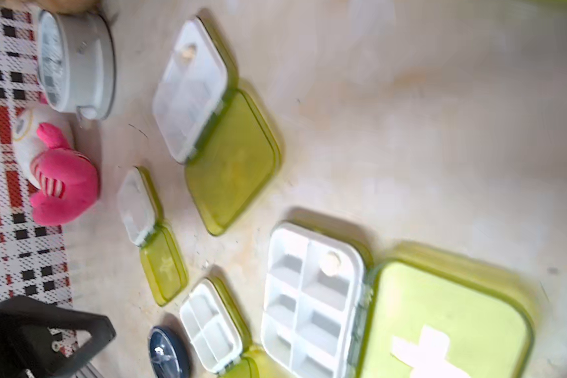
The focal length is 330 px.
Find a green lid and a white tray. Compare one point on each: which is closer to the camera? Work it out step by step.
Green lid: at (233, 165), depth ≈ 26.1 cm
White tray: at (312, 297), depth ≈ 19.9 cm
Compare the depths: 19.9 < 26.1
Closer to the camera: white tray
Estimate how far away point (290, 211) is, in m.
0.228
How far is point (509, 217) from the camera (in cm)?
14.0
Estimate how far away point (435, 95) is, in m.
0.154
